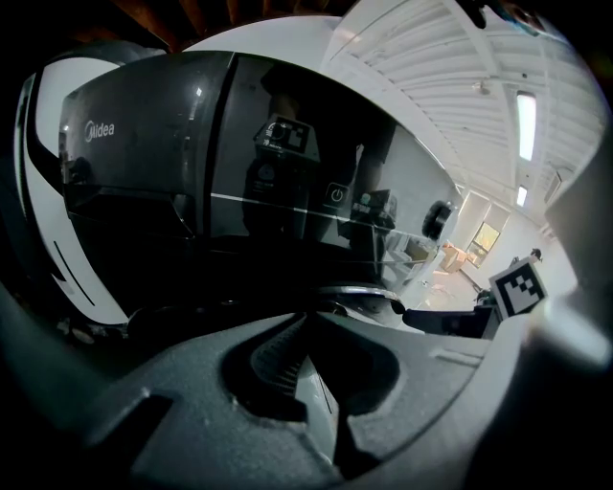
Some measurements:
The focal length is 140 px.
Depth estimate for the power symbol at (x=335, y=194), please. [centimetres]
9.9 cm
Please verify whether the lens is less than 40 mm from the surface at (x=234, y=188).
No
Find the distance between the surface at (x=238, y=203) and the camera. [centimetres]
8.4 cm
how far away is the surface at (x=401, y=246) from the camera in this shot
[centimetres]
16.0 cm
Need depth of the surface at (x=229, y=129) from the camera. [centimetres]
6.2 cm
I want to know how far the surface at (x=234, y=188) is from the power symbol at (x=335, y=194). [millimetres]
67 mm
